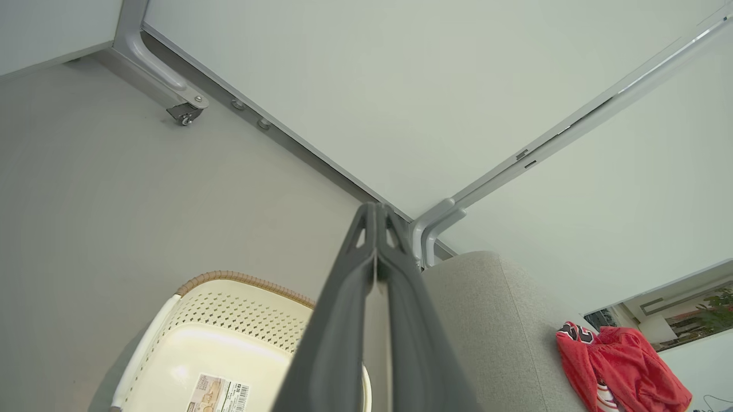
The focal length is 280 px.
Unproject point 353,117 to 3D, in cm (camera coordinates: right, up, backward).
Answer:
(-4.1, 21.8, -77.6)

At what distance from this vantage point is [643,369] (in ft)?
1.432

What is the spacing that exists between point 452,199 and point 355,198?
1.065 feet

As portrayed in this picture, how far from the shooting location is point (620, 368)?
0.443m

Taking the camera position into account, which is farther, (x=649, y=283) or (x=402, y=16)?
(x=649, y=283)

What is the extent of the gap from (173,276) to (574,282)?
1.463m

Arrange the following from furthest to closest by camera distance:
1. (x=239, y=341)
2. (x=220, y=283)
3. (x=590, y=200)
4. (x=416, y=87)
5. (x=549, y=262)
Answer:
(x=549, y=262) > (x=590, y=200) > (x=416, y=87) > (x=239, y=341) > (x=220, y=283)

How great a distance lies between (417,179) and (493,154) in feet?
0.768

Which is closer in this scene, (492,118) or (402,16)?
(402,16)

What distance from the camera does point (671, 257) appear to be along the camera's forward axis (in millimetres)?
1065

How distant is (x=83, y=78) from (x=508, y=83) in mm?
966

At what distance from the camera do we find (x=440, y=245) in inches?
43.18

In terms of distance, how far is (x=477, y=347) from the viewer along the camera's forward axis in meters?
0.520

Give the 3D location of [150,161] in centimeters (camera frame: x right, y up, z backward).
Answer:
(-45.5, 7.2, -56.8)

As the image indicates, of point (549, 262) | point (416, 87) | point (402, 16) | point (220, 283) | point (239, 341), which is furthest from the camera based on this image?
point (549, 262)

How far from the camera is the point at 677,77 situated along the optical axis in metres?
0.659

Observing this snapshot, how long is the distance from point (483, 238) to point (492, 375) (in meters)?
0.641

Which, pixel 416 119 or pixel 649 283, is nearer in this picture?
pixel 416 119

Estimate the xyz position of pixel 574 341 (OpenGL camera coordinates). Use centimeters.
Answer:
(35.4, -25.3, -46.7)

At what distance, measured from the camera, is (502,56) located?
650 millimetres

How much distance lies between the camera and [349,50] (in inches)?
26.26

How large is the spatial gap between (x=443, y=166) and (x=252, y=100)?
58.7cm

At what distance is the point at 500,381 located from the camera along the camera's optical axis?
1.505 feet
